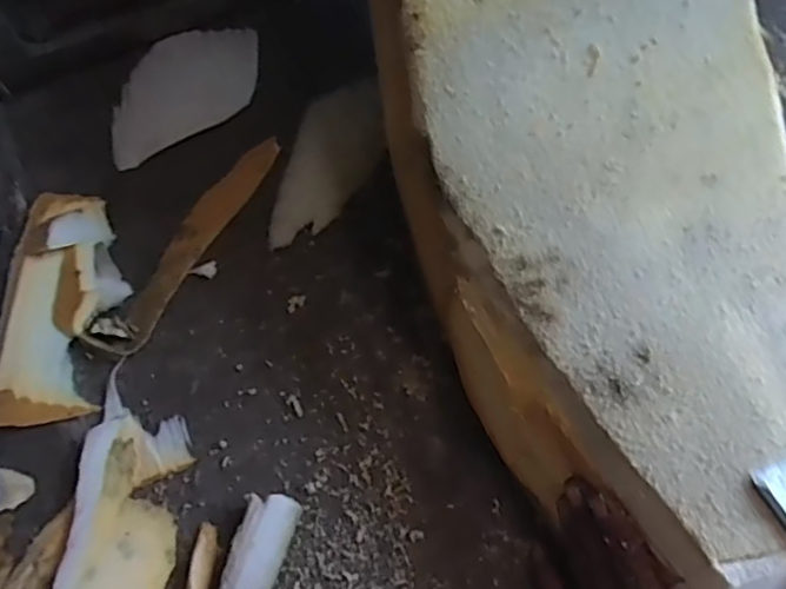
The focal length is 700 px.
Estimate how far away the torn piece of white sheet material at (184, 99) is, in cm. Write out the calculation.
Endpoints: (111, 123), (258, 46)
Actual size: about 15.6 cm
Apparent size = sqrt((258 - 111)^2 + (123 - 46)^2) = 166 px
Distance = focal length * actual size / apparent size = 700 * 15.6 / 166 = 65.8 cm
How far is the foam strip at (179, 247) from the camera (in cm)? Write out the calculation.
Endpoints: (280, 147), (102, 351)
Actual size: about 23.1 cm
Apparent size = sqrt((280 - 102)^2 + (351 - 147)^2) = 271 px
Distance = focal length * actual size / apparent size = 700 * 23.1 / 271 = 59.7 cm
